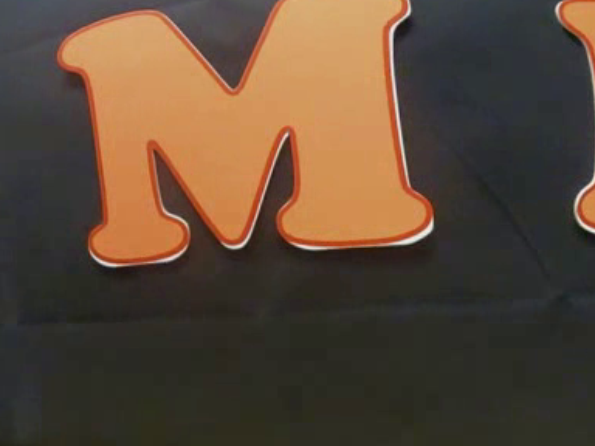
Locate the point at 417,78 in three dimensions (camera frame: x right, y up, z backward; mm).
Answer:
(107, 152, -425)

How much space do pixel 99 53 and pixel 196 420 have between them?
0.467 meters

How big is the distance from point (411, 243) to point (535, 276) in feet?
0.427

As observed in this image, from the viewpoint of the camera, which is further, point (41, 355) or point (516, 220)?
point (41, 355)

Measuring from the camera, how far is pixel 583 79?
40.6cm

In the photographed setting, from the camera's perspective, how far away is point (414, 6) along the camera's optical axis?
417 mm

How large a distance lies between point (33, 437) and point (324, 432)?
0.401 m

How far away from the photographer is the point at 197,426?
51.2 centimetres

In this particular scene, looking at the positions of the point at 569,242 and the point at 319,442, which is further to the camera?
the point at 319,442

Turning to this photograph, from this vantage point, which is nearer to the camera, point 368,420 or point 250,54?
point 250,54

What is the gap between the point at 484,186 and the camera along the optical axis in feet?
1.423

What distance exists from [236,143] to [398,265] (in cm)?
19.5

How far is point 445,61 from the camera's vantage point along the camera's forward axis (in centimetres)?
42.0

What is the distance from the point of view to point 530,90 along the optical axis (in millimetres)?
415

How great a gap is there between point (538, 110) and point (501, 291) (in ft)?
0.659

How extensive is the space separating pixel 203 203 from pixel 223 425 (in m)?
0.281

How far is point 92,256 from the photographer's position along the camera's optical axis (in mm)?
482

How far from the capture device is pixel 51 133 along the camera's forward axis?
0.472 meters

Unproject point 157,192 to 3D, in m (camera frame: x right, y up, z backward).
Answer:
(-0.132, 0.036, -0.462)

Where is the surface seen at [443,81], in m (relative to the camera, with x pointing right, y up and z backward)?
(0.131, 0.151, -0.423)

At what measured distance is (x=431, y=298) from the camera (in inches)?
17.95
